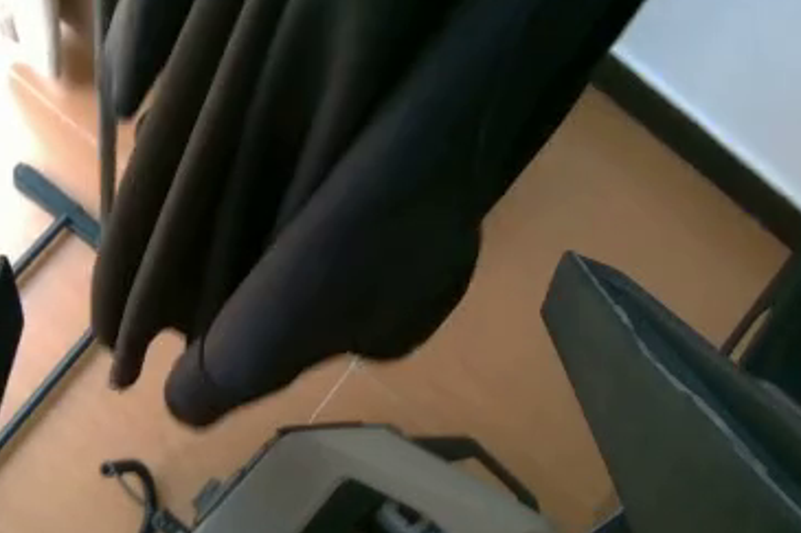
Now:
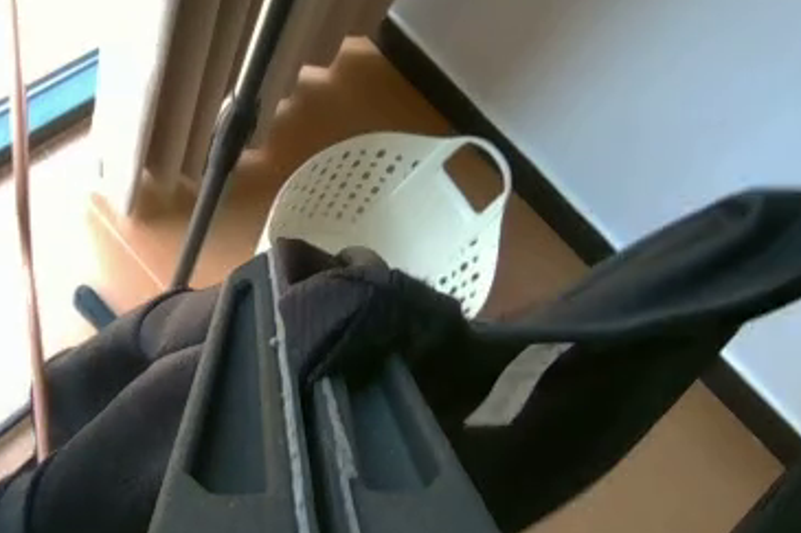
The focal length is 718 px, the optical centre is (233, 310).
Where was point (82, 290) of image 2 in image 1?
[20, 168]
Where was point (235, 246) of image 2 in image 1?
hidden
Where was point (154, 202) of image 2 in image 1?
[84, 62]
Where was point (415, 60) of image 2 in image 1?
out of view
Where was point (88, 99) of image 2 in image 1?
out of view
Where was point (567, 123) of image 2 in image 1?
out of view
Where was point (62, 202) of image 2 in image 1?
out of view
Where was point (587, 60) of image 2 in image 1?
out of view
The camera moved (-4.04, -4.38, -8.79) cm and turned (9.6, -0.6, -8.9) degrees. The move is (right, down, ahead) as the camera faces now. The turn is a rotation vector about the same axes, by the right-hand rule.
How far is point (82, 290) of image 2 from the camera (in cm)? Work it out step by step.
In image 1: (20, 168)
Lens distortion: small
Without the rotation = (20, 168) rotated by (-9.6, 0.6, 8.9) degrees = (47, 260)
Parallax in x = 47 - 82 = -35 px
Pixels from centre = 47 - 233 = -186 px
Depth = (focal length · move right - pixels from centre · move ahead) / parallax = (718 · (-4.04) - (-186) · (-8.79)) / (-35) = (-2900.72 - 1634.94) / (-35) = -4535.66 / (-35) = 129.6 cm
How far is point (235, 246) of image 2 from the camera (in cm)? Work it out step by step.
In image 1: hidden, so can't triangulate
Estimated depth ≈ 142.7 cm
